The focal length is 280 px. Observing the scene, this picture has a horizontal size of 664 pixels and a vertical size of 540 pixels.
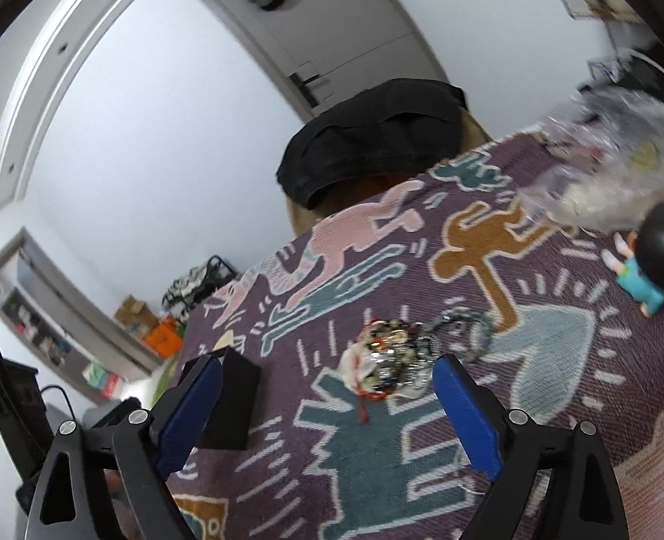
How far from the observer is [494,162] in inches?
14.13

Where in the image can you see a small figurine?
(653, 258)

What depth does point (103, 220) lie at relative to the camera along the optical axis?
5.404ft

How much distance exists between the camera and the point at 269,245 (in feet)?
6.294

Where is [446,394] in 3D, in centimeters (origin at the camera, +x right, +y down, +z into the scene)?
(4.5, 4.8, 9.7)

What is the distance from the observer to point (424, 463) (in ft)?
0.535

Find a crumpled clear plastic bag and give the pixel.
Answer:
[607, 167]

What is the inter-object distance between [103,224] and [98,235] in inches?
5.60

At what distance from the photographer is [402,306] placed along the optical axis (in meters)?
0.291

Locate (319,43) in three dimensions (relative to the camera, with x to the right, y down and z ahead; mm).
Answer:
(-58, -1235, 1175)

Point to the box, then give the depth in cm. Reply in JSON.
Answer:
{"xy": [235, 401], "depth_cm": 28.3}

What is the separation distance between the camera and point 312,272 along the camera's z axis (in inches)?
17.55

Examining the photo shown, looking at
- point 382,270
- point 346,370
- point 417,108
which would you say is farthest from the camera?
point 417,108

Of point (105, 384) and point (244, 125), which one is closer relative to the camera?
point (244, 125)

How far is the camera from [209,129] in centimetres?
142.4

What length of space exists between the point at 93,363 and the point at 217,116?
10.947ft

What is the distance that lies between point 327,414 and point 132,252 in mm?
2262

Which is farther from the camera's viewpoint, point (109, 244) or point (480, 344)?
point (109, 244)

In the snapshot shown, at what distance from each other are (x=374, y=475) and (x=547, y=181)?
1.117ft

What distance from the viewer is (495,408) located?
7.1 centimetres
